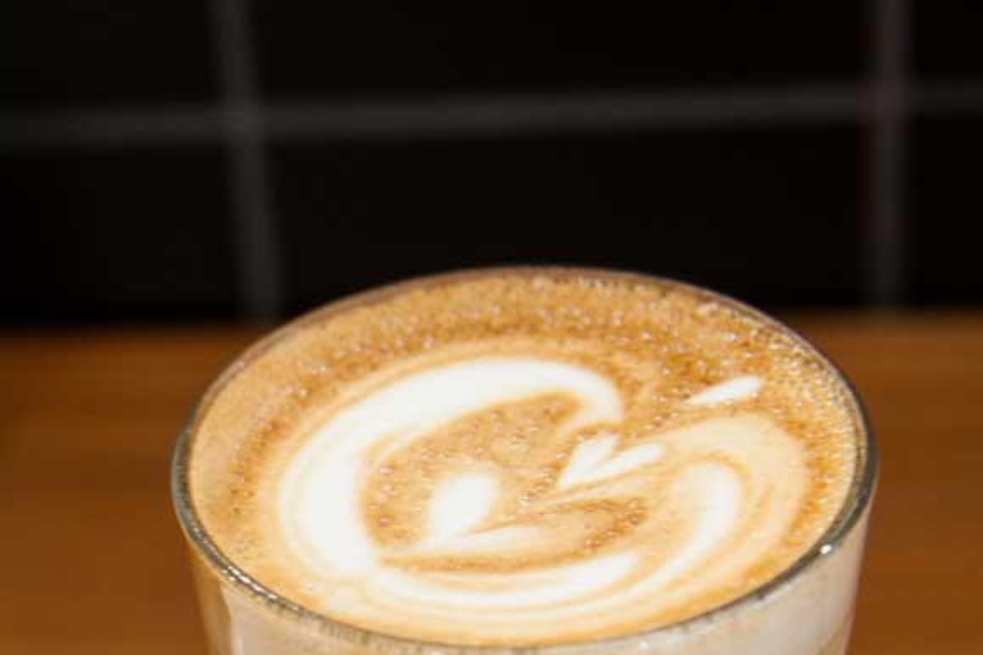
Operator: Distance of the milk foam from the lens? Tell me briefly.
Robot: 16.1 inches, roughly.
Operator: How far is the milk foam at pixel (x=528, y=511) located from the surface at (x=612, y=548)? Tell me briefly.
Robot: approx 0.5 inches
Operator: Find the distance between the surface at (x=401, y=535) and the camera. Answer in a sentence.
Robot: It's 16.1 inches away.
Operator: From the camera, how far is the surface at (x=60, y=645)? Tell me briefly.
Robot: About 22.1 inches.
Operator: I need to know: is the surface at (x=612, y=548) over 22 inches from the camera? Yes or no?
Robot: No.
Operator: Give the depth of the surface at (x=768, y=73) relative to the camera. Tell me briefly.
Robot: About 23.1 inches from the camera.
